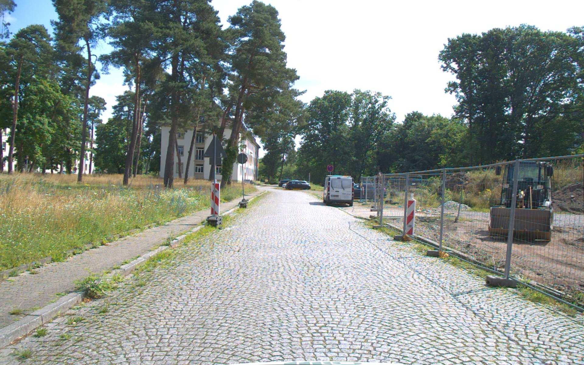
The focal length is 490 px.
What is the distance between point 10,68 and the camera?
5627 centimetres

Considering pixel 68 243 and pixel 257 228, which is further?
pixel 257 228

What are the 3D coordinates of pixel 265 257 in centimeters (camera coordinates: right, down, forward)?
(-62, 149, 981)

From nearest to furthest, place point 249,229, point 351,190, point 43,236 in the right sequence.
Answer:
point 43,236
point 249,229
point 351,190

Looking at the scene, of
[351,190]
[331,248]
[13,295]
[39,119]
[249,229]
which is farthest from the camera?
[39,119]

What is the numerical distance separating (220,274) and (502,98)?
79694mm

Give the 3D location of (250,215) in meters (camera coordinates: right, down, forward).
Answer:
(-2.07, 1.54, 21.78)

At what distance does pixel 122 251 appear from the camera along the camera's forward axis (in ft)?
32.4

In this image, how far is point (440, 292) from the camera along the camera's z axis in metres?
6.97

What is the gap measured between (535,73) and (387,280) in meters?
78.2

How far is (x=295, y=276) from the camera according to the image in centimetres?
784

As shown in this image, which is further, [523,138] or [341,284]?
[523,138]

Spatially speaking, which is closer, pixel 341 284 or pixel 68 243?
pixel 341 284

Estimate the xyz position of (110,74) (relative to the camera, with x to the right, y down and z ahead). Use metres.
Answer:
(-19.25, -10.33, 50.65)

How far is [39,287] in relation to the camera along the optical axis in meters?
6.53

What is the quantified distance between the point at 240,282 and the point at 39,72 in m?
71.8

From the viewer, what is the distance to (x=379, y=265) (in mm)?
9308

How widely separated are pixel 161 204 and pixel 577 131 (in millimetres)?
80237

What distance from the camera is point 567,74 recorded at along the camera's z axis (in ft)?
230

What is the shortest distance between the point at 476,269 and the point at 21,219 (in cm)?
839

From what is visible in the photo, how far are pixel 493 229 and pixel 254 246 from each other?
8.46 m

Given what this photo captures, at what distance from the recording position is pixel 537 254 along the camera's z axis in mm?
13038

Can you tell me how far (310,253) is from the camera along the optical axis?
10545 millimetres
